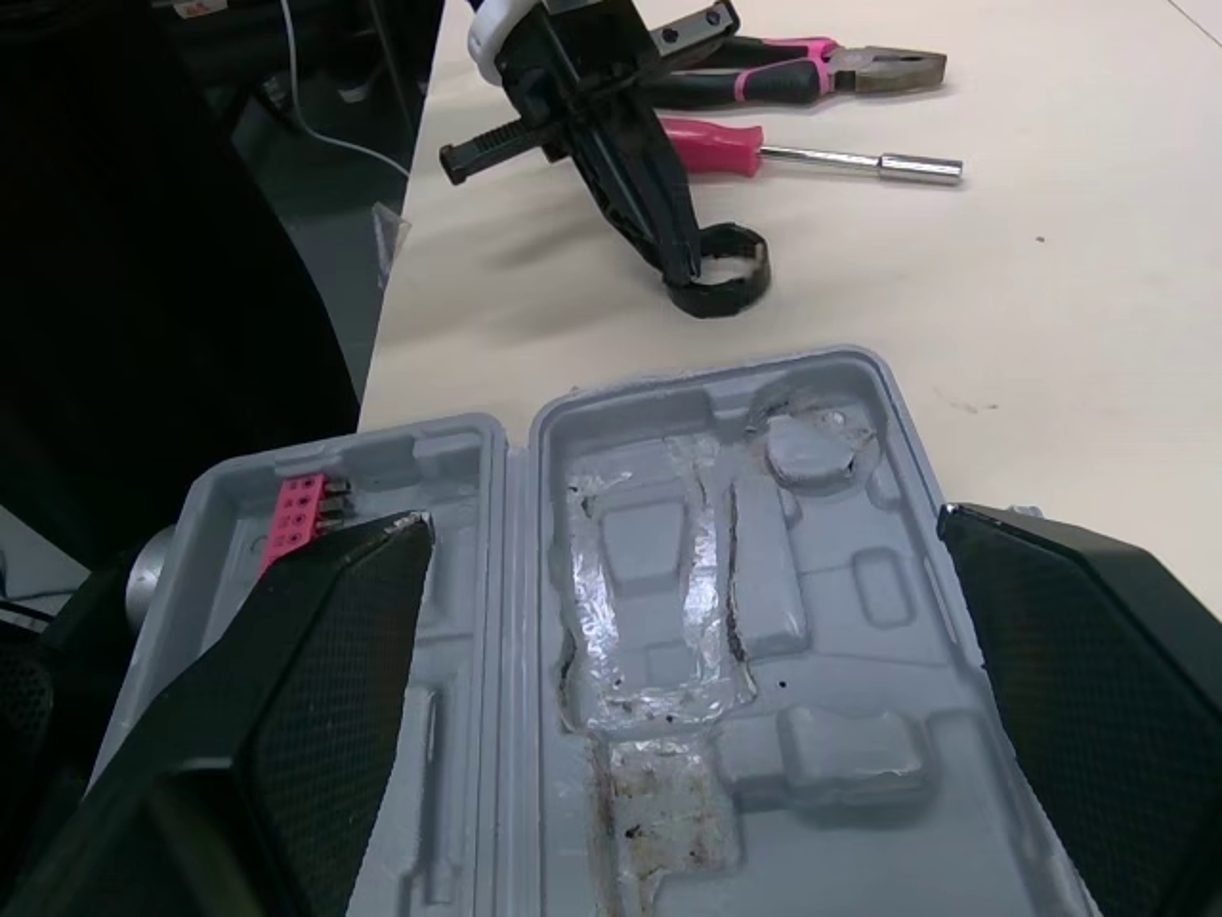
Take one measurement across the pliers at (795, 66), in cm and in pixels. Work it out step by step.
Real size: about 3.3 cm
Edges: (794, 41), (797, 104)
Apparent size = sqrt((797 - 794)^2 + (104 - 41)^2) = 63 px
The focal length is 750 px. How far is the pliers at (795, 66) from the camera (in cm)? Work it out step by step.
Depth = focal length * real size / apparent size = 750 * 3.3 / 63 = 39.3 cm
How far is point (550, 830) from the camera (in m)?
0.178
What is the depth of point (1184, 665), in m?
0.060
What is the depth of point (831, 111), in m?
0.377
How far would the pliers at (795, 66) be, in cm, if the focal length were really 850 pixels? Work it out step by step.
Depth = focal length * real size / apparent size = 850 * 3.3 / 63 = 44.5 cm
